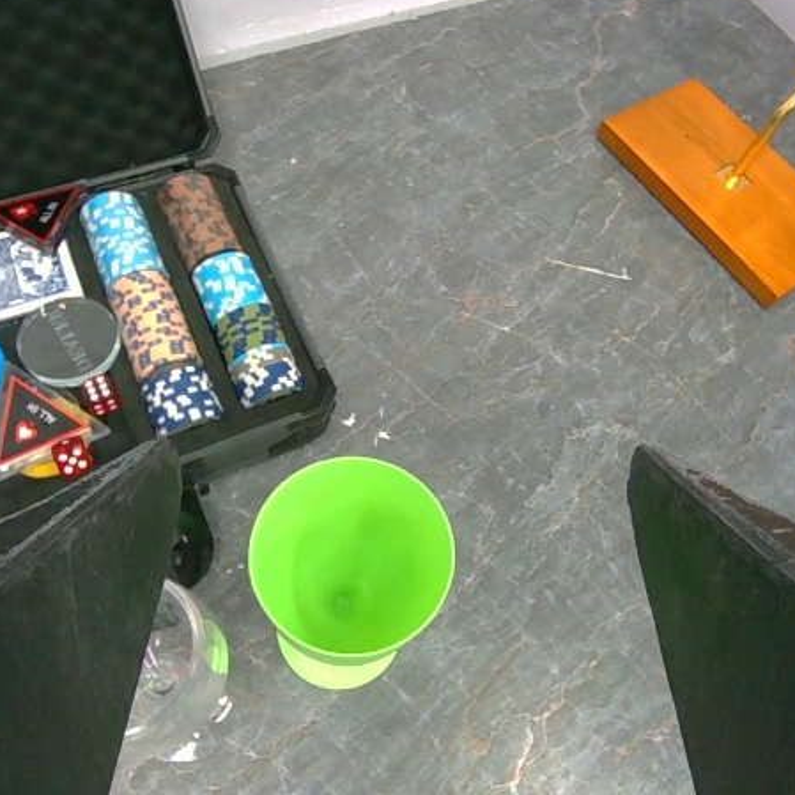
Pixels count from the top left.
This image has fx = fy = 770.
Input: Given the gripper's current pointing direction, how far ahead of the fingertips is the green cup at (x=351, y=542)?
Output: 0.097 m
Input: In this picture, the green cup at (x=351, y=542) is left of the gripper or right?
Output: left
